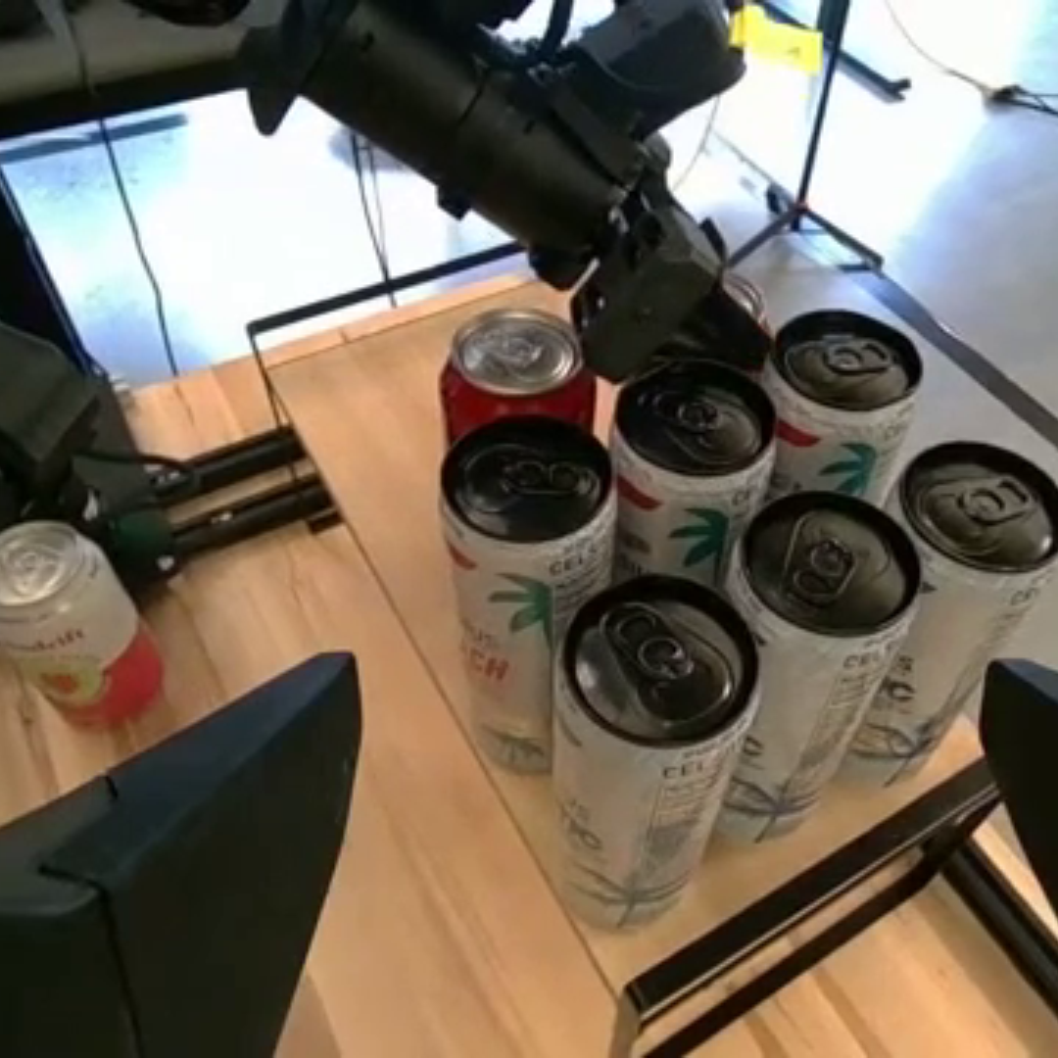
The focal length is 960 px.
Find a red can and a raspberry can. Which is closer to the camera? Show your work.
Red can: at (518, 368), depth ≈ 38.5 cm
Raspberry can: at (54, 606), depth ≈ 48.1 cm
Compare the depths: 38.5 < 48.1
Closer to the camera: red can
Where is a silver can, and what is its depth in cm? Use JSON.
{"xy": [983, 509], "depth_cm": 30.1}
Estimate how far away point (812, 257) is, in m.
2.378
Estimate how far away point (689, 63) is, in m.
0.334
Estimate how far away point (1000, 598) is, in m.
0.294
